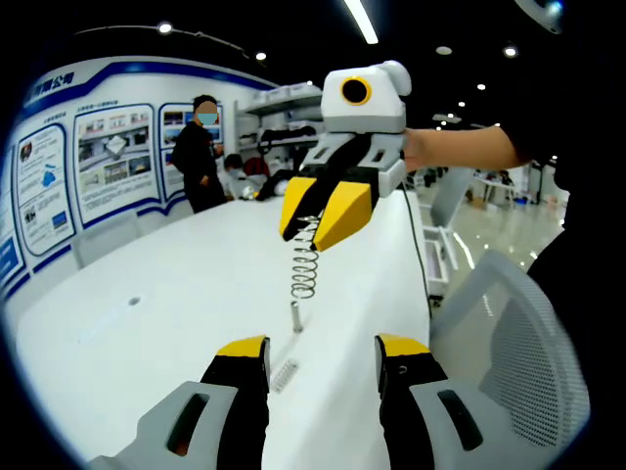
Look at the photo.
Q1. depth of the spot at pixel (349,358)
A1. 10.1 inches

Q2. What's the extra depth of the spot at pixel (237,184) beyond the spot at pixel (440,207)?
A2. 12.4 inches

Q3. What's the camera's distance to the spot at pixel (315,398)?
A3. 7.9 inches

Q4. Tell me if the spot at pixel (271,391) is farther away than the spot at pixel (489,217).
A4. no

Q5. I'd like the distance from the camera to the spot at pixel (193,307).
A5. 13.8 inches

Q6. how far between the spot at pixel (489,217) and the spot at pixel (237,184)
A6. 173.5 inches

